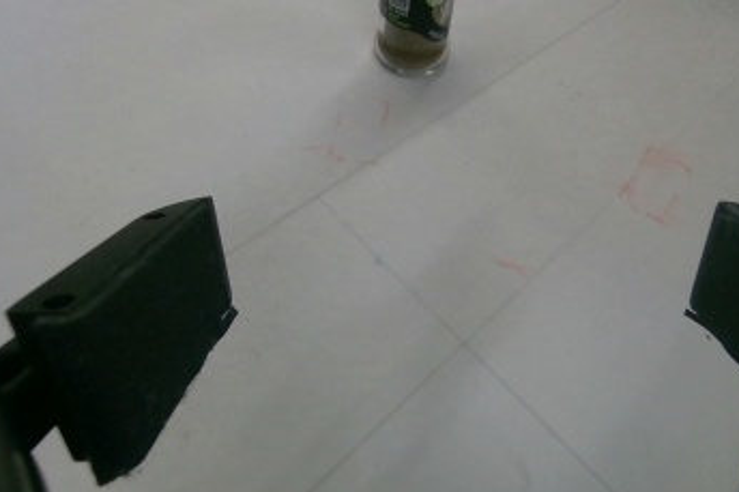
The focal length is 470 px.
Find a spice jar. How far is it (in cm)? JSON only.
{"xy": [411, 39], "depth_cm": 23.2}
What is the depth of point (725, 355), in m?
0.193
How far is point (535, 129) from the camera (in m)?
0.243
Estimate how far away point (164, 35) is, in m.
0.247
